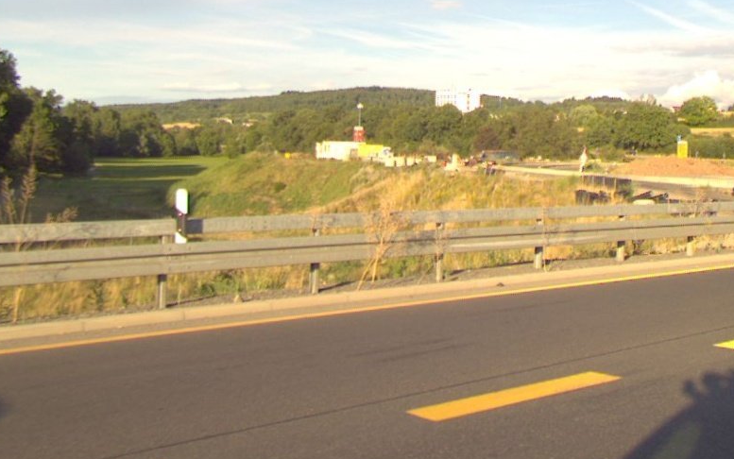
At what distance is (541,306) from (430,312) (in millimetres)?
1267

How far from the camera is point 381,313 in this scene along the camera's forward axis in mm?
9759

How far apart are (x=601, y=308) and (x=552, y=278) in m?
2.59

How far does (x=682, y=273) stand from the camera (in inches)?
520

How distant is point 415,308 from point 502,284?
2.29 meters

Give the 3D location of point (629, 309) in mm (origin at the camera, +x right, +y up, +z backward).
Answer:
(2788, -803, -9830)

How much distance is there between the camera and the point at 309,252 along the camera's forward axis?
35.9 ft

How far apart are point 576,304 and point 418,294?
1.84 m

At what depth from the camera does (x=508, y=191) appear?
76.2m

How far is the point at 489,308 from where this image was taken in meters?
9.99

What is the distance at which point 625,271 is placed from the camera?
43.9 feet

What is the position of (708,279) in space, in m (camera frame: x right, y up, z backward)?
(4.65, -0.64, -12.53)

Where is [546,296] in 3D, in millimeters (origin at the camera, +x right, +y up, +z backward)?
(2120, -741, -10916)

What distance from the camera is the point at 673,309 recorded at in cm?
990

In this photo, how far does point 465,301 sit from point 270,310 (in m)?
2.17

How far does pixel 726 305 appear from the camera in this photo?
1012cm

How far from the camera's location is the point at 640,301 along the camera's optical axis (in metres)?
10.5
